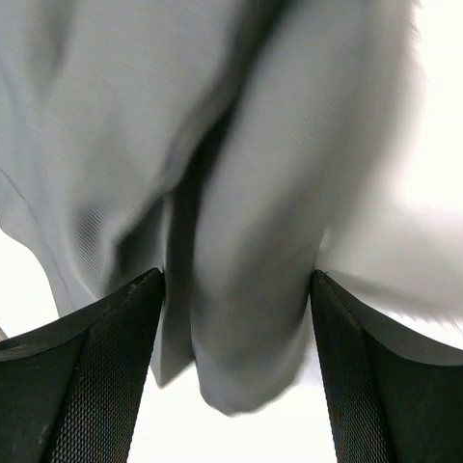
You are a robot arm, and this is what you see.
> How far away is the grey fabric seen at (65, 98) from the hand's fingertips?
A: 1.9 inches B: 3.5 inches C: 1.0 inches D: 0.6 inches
B
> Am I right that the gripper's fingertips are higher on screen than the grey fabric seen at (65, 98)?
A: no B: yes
A
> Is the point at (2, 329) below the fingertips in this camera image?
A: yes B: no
A
